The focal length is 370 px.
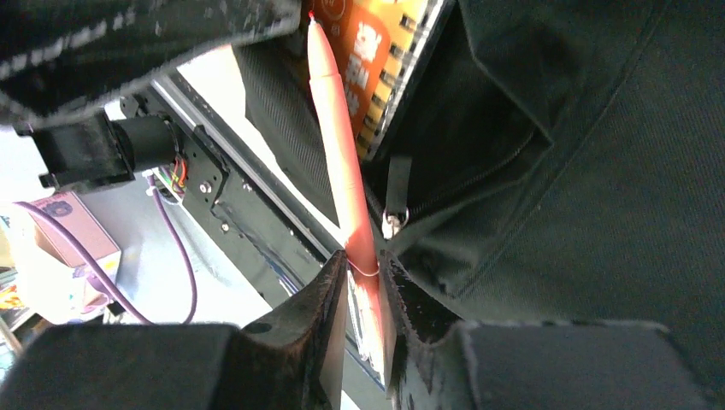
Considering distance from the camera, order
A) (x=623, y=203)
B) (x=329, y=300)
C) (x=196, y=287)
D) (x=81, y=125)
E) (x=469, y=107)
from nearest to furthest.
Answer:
(x=329, y=300), (x=623, y=203), (x=469, y=107), (x=81, y=125), (x=196, y=287)

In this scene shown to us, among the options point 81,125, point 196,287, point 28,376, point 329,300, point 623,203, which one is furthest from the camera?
point 196,287

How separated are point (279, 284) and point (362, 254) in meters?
0.34

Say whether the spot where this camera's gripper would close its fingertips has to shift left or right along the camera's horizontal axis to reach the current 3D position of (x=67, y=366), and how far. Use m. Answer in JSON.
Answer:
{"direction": "left", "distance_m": 0.025}

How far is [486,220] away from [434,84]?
0.07 metres

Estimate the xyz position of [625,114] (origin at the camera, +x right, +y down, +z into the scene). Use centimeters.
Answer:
(11.0, -4.0, 15.5)

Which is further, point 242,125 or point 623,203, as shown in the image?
point 242,125

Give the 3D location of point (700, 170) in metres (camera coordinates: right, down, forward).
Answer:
(0.130, -0.015, 0.142)

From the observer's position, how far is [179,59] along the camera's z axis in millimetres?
111

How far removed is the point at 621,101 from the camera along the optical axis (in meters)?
0.15

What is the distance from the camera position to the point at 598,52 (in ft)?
0.50

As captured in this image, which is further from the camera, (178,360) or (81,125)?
(81,125)

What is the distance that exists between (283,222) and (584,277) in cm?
30.9

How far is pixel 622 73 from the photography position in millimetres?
150

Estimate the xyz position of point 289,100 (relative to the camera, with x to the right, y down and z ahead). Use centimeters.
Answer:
(-3.3, -4.7, 15.8)

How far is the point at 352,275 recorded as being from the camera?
13.8 cm

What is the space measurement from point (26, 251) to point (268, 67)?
2.398 feet

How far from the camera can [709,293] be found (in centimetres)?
14.5

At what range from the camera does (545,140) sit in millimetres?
158

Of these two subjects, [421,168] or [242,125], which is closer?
[421,168]

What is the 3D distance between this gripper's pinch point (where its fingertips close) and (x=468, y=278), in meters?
0.07

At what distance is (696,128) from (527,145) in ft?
0.20

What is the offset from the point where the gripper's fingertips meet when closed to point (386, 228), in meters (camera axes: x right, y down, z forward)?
(0.011, -0.009, 0.035)

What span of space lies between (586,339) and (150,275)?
0.72 metres

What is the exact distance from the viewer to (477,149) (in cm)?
18.3

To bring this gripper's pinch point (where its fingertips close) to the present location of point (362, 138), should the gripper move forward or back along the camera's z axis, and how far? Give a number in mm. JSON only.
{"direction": "forward", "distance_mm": 42}

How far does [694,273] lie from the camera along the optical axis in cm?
14.7
